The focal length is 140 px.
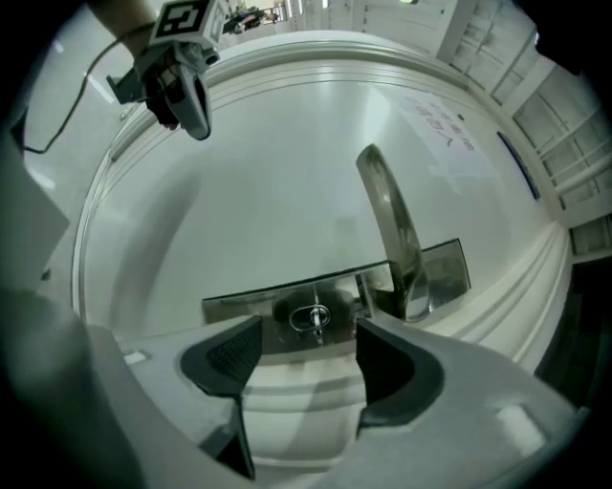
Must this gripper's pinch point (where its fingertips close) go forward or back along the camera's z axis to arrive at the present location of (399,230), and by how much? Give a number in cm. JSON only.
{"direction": "back", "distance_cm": 2.3}

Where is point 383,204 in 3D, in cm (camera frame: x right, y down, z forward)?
(5.3, -2.7, 9.1)

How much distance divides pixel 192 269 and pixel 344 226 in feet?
0.655

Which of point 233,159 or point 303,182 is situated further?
point 233,159

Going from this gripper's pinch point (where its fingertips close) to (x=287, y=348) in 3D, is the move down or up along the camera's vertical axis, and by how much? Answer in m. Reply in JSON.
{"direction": "down", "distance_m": 0.051}

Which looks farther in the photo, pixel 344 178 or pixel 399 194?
pixel 344 178

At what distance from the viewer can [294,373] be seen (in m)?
0.111

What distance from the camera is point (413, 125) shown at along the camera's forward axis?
0.190 metres

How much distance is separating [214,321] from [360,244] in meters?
0.186

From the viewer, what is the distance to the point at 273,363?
0.398ft

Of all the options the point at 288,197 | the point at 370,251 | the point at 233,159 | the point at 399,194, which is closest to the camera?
the point at 399,194

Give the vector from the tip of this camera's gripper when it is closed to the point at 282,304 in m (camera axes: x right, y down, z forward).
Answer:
(-0.017, 0.007, 0.031)

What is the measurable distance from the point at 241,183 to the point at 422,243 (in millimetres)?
245

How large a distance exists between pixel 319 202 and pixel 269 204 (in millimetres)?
62

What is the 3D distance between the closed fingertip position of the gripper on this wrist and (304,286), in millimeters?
36

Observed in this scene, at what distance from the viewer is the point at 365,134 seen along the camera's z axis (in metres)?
0.188

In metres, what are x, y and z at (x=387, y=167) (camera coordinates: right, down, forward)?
(0.059, -0.056, 0.091)

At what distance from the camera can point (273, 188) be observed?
0.176 m

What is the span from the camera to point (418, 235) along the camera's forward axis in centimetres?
14.9

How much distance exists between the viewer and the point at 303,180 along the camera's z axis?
17.5 centimetres

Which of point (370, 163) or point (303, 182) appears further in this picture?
point (303, 182)

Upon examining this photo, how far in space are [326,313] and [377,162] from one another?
0.136 m

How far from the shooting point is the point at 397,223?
8.4cm

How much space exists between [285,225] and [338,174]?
0.095 m

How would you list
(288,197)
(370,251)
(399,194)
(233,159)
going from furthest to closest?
(233,159), (288,197), (370,251), (399,194)

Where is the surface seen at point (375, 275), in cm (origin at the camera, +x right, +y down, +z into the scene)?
(6.9, 3.2, 13.6)

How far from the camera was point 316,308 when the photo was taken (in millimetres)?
132
